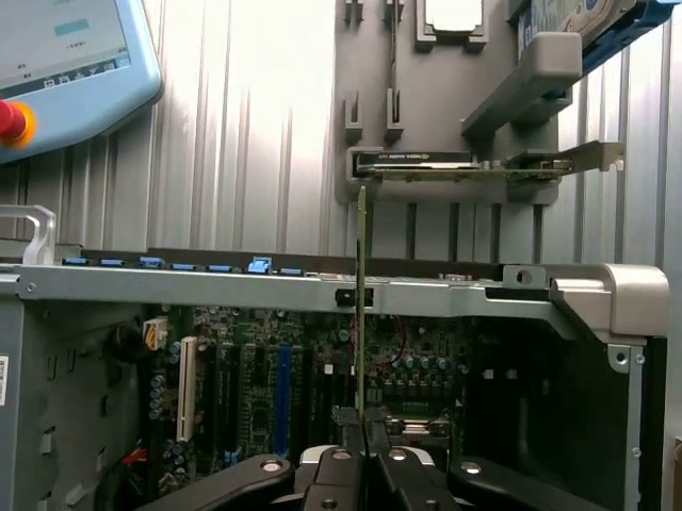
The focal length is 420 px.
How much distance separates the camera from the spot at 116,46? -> 34.5cm.
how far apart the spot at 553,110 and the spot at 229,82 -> 29.2cm.
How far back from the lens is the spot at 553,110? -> 36.4cm.
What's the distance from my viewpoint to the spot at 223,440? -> 36.3cm.
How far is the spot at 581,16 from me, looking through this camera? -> 28.5cm.
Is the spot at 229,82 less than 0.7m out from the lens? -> Yes.
